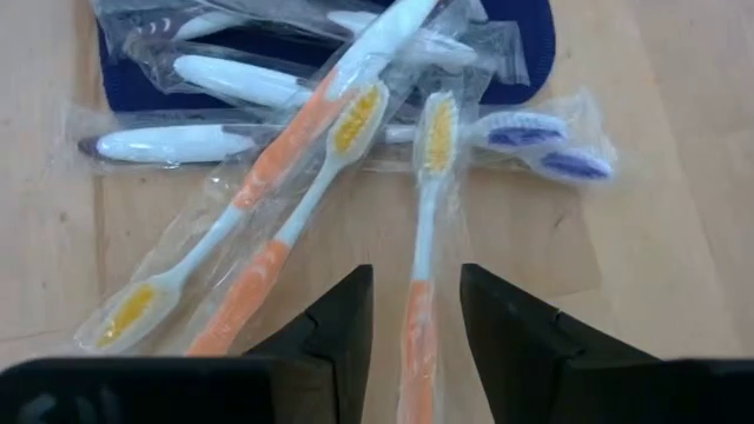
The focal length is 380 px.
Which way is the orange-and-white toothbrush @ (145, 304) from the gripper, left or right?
Left.
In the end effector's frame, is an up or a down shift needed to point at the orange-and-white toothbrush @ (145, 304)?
Down.
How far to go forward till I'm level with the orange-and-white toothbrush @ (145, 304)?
2.0 centimetres.
